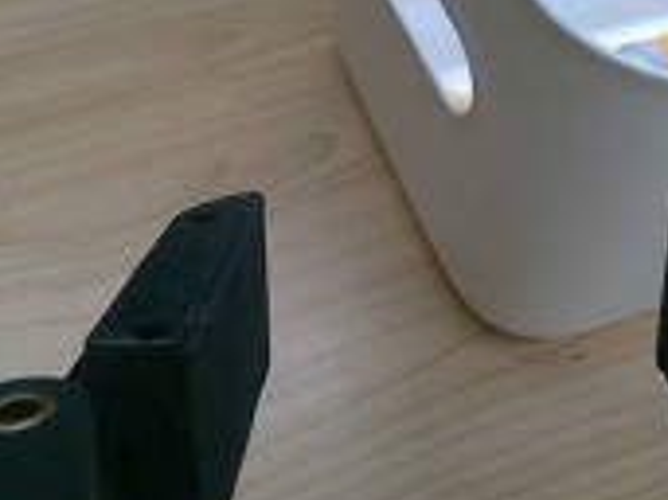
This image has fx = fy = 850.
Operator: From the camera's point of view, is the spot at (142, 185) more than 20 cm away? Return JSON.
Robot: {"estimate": true}
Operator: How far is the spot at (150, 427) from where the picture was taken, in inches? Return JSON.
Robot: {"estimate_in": 3.0}
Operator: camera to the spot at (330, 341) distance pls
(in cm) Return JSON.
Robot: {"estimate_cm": 28.6}
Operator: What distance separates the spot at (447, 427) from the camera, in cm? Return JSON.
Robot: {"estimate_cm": 27.4}
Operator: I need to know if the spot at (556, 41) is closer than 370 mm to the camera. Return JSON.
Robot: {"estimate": true}
